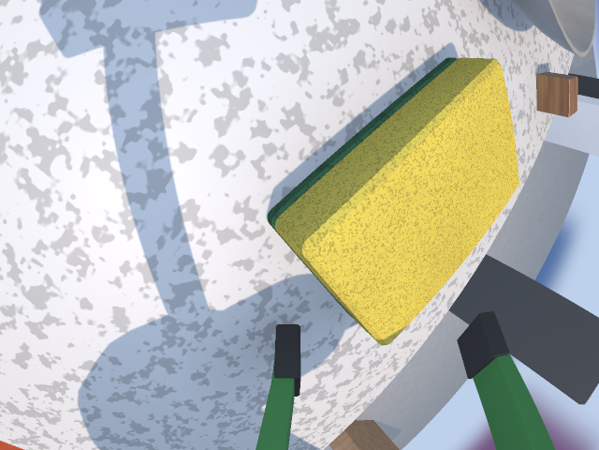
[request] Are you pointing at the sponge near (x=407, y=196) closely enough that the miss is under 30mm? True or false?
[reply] False.
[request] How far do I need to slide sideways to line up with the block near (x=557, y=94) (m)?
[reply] 0.150m right.
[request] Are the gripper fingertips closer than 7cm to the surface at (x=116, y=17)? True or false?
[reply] False.
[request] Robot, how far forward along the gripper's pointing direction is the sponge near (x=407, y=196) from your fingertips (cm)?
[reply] Roughly 1.5cm.
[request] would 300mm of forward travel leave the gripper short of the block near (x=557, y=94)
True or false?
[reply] False.
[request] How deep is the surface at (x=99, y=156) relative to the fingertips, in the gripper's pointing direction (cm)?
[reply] Roughly 0.7cm.
